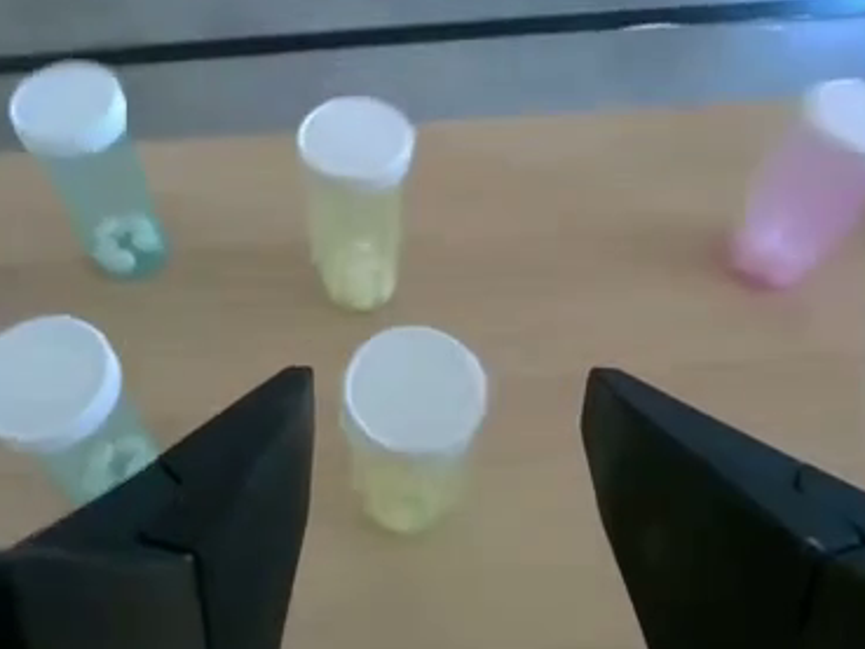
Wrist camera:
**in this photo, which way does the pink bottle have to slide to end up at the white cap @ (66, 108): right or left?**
left

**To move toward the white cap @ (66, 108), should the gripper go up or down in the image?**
up

